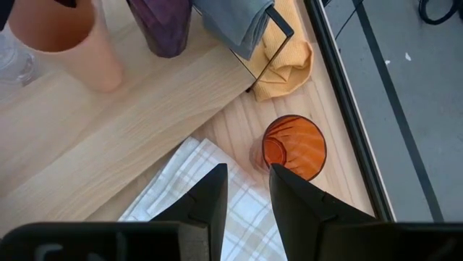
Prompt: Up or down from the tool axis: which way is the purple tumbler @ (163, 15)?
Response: In the gripper's frame, the vertical direction toward the purple tumbler @ (163, 15) is up.

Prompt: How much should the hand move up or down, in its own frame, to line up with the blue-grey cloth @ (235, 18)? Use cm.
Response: It's 8.4 centimetres up in the gripper's frame.

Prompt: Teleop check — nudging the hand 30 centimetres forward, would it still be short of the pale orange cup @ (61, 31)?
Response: No.

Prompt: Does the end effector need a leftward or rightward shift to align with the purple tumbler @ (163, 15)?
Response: Left, no doubt.

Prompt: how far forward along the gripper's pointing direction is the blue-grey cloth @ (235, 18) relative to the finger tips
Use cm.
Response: It's 20.9 centimetres.

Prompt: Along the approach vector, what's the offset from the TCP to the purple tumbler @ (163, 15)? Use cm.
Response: About 18.9 centimetres.

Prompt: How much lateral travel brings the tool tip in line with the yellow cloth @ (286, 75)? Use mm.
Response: My estimate is 94 millimetres to the right.

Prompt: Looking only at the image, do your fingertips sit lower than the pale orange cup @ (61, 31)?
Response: Yes.

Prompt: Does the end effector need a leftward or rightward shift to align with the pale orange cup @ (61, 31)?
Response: The pale orange cup @ (61, 31)? left.

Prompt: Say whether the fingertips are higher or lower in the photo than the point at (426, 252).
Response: The fingertips are higher in the photo.

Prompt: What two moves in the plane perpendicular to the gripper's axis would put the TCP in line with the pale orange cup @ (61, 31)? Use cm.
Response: It's 19.9 centimetres to the left and 7.0 centimetres up in the gripper's frame.

